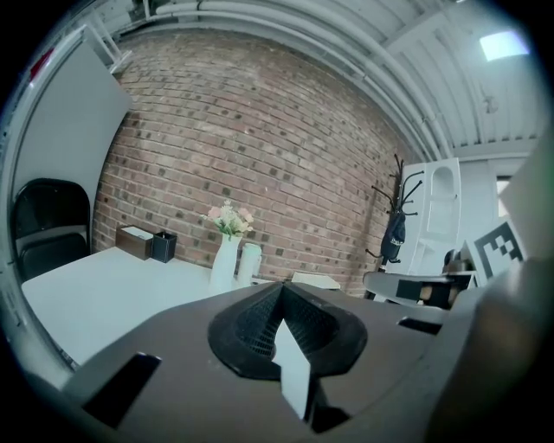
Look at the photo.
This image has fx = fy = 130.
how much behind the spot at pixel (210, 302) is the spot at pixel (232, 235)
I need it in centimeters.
39.7 cm
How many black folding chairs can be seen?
Just one.
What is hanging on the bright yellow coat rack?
The coat rack is black, not yellow; something dark hangs on it.
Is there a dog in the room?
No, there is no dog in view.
